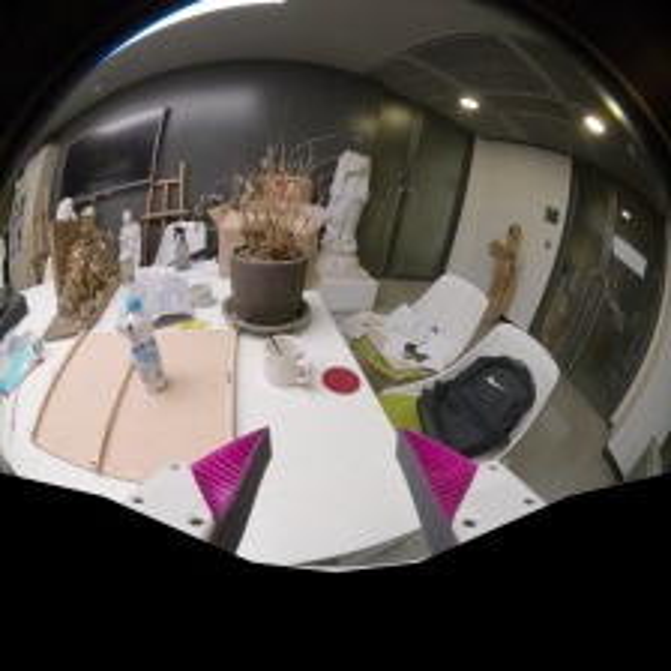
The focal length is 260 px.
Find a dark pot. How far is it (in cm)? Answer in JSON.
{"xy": [265, 292], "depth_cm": 65.3}
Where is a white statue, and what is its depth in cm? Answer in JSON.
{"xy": [351, 193], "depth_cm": 212.4}
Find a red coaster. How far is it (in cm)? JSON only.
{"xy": [339, 381], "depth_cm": 60.0}
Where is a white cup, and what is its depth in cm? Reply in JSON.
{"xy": [289, 366], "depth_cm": 52.8}
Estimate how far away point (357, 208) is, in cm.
224.3
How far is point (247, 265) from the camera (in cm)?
61.3
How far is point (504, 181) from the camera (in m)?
2.634
